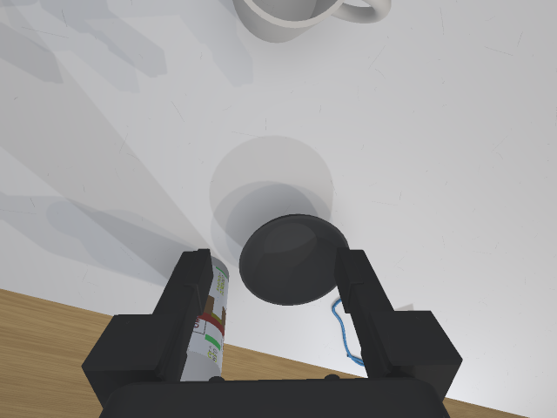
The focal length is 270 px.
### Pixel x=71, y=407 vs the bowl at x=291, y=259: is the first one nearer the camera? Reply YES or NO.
NO

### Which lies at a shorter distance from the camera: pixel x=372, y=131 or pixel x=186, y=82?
pixel x=186, y=82

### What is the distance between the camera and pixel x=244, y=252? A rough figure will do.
279 millimeters

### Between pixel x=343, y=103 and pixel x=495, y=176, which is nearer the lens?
pixel x=343, y=103

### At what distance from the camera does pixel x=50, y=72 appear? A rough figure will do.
224 millimeters

